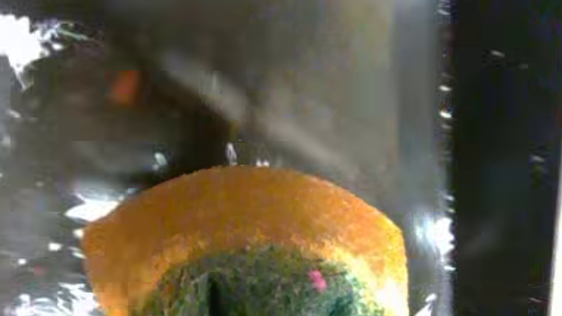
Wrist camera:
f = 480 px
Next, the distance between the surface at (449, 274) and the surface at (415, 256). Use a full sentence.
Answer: The vector from the surface at (449, 274) to the surface at (415, 256) has a length of 0.016 m.
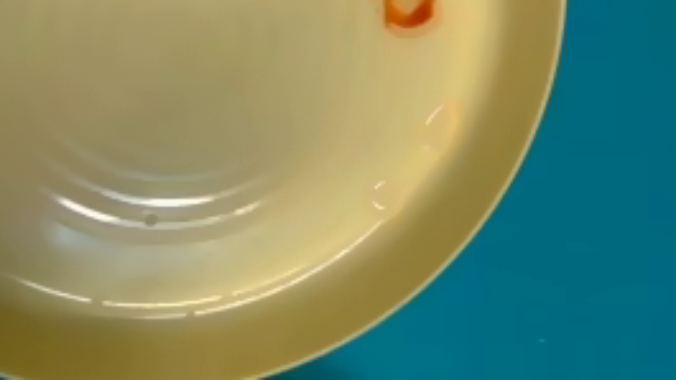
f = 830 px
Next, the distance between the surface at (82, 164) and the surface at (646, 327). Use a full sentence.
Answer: The vector from the surface at (82, 164) to the surface at (646, 327) has a length of 0.200 m.
